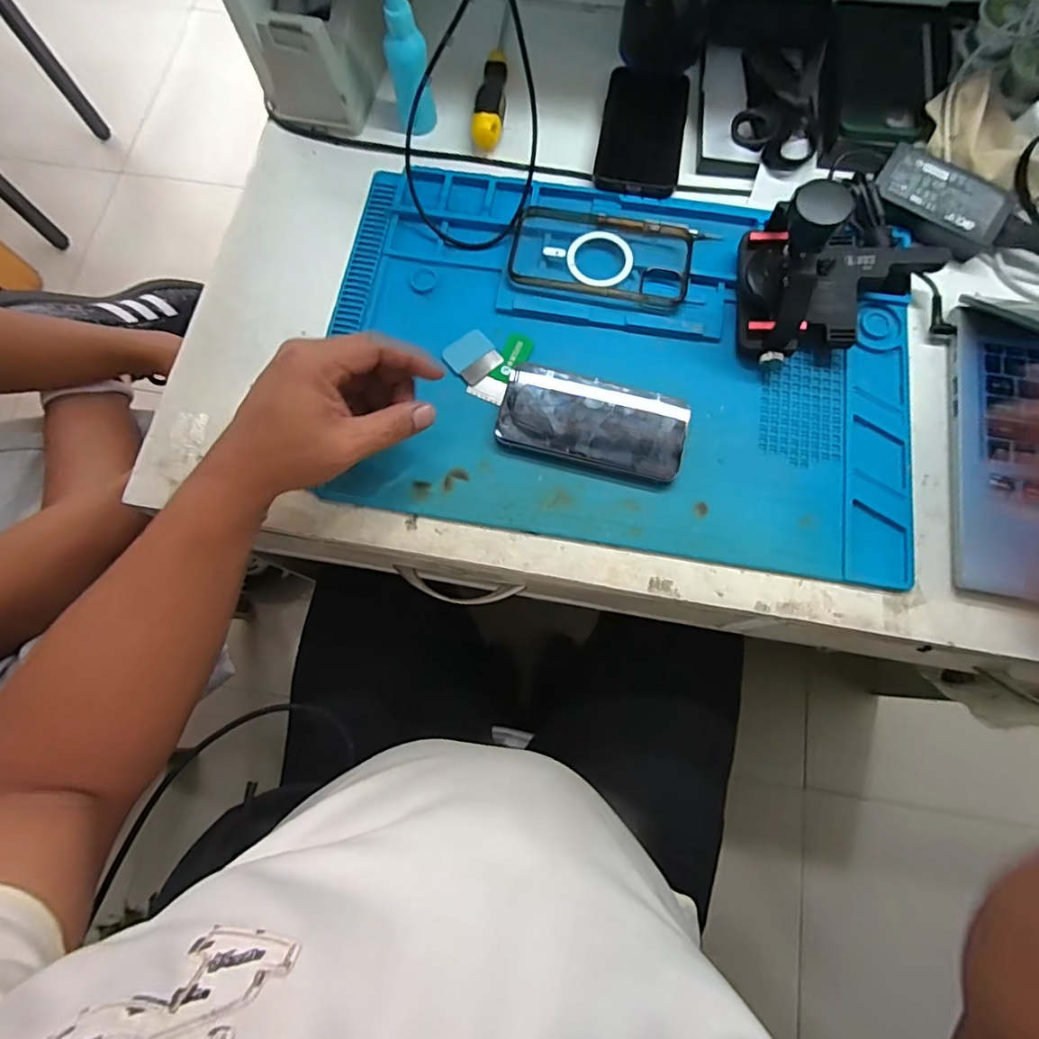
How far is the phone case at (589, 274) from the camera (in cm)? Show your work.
Opposite edges: (512, 238), (691, 273)
True size across the line of sight: about 15.8 cm
Size in the image = sqrt((691 - 512)^2 + (273 - 238)^2) = 182 px
Focal length: about 550 px
Depth = focal length * true size / size in the image = 550 * 15.8 / 182 = 47.7 cm
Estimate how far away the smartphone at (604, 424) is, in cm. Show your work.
Opposite edges: (501, 401), (685, 445)
True size across the line of sight: about 15.0 cm
Size in the image = sqrt((685 - 501)^2 + (445 - 401)^2) = 189 px
Depth = focal length * true size / size in the image = 550 * 15.0 / 189 = 43.7 cm
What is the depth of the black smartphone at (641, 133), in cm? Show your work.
Opposite edges: (650, 72), (632, 195)
True size across the line of sight: about 11.5 cm
Size in the image = sqrt((650 - 632)^2 + (195 - 72)^2) = 124 px
Depth = focal length * true size / size in the image = 550 * 11.5 / 124 = 51.0 cm
